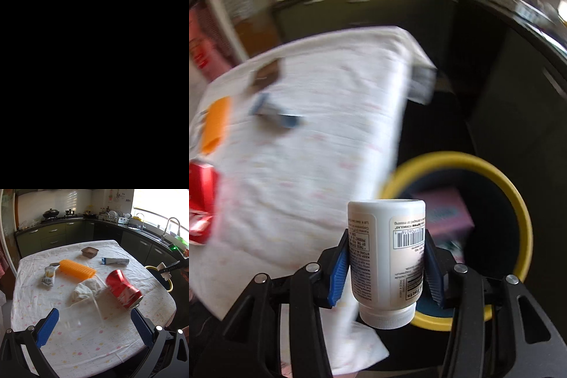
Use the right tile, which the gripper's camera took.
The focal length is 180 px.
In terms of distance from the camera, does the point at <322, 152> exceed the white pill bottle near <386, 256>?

yes

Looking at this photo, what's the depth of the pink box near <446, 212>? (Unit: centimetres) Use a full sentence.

The distance from the camera to the pink box near <446, 212> is 25.4 cm.

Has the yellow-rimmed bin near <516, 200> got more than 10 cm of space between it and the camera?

yes

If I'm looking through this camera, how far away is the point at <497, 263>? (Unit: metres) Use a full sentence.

The point at <497, 263> has a depth from the camera of 0.220 m.

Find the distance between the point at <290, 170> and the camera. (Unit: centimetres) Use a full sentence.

The point at <290, 170> sits 18.9 cm from the camera.

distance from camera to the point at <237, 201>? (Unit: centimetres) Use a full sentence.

The camera sees the point at <237, 201> at a depth of 18.3 cm.

